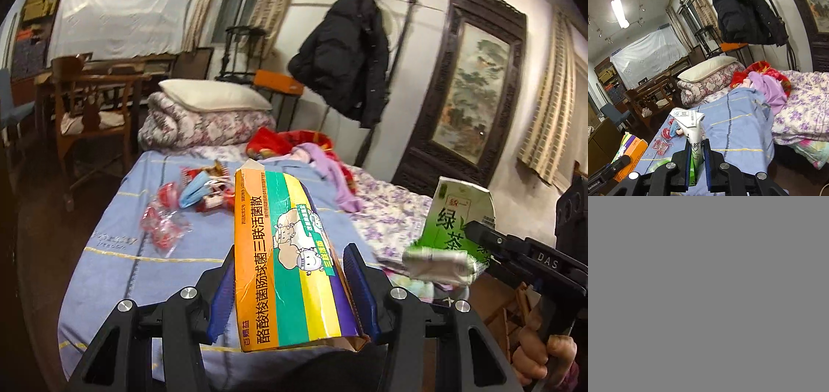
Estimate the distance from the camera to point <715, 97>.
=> 108.5 cm
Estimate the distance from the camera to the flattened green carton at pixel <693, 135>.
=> 9.4 cm
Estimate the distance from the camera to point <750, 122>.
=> 38.3 cm
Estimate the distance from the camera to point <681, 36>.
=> 291.3 cm
